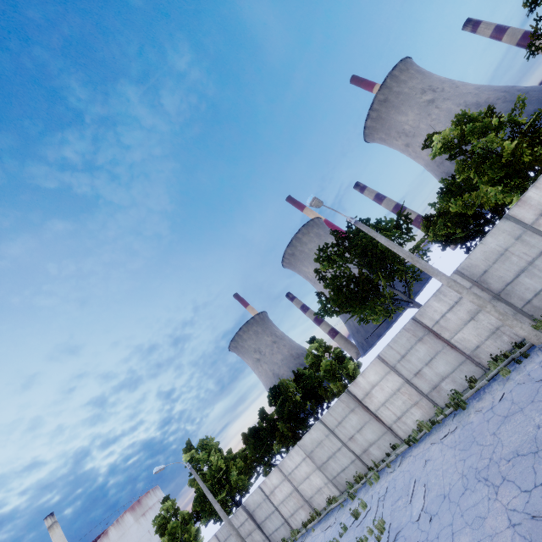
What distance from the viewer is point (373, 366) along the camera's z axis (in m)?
14.9

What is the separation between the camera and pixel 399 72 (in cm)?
7756

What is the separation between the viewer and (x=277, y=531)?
19906 millimetres

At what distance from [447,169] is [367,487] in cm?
8579

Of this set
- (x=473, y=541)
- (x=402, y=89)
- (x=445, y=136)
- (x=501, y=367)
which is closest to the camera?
(x=473, y=541)

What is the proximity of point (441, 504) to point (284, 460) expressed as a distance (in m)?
12.5

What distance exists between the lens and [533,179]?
11516 mm

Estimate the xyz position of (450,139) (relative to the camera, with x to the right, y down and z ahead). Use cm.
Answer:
(919, -676, 1391)

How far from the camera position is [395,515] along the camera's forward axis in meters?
10.3

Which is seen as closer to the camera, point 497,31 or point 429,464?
point 429,464

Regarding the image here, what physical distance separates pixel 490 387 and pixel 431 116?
8605 cm

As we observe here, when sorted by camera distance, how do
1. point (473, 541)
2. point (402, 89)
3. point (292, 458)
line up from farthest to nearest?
point (402, 89), point (292, 458), point (473, 541)

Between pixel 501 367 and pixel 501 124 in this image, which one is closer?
pixel 501 367

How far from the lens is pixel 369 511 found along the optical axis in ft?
39.8

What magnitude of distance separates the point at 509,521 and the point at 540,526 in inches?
34.6

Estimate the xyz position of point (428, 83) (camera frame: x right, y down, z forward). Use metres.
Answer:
(43.62, -52.09, 75.25)

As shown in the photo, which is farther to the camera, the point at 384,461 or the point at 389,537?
the point at 384,461

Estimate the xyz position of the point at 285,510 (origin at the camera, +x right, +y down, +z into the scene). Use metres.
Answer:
(1.05, 17.01, 19.27)

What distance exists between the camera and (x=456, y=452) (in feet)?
32.5

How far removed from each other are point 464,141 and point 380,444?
16485mm

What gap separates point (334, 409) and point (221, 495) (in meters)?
16.6

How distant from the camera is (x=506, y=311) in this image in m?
11.6

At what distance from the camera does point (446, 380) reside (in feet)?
43.0
